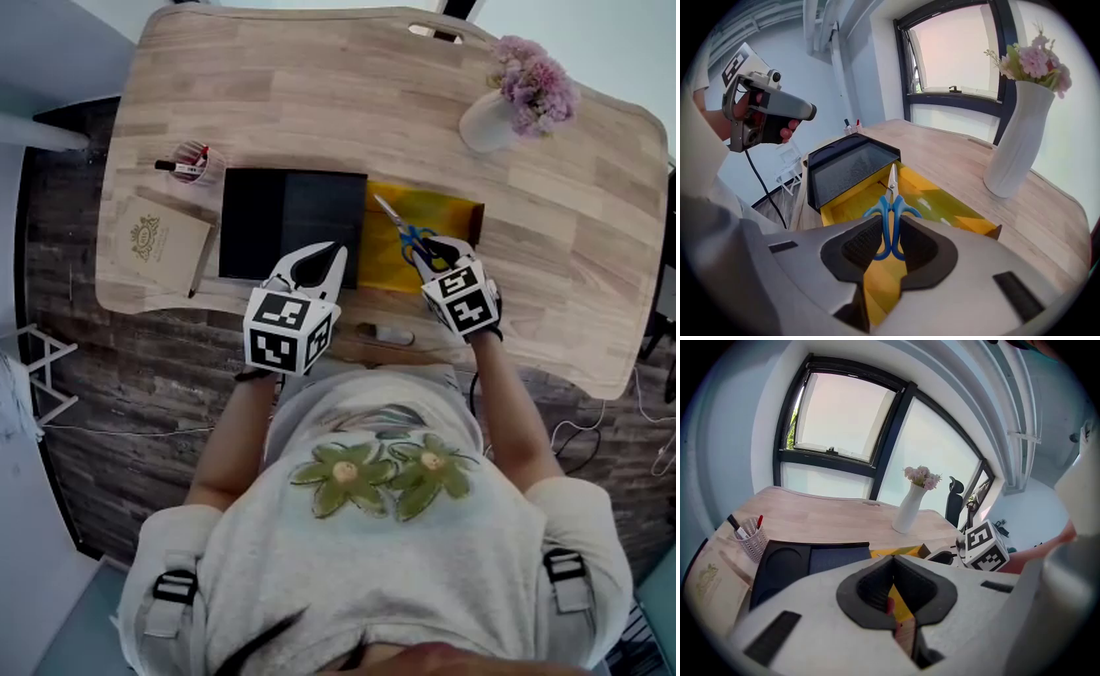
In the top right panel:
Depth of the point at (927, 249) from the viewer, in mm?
62 millimetres
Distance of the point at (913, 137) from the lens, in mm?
461 millimetres
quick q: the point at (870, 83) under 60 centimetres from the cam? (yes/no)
No
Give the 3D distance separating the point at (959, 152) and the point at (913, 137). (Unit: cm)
21.8 centimetres
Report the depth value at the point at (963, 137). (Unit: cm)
40.5 centimetres
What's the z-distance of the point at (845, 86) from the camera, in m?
1.050 metres
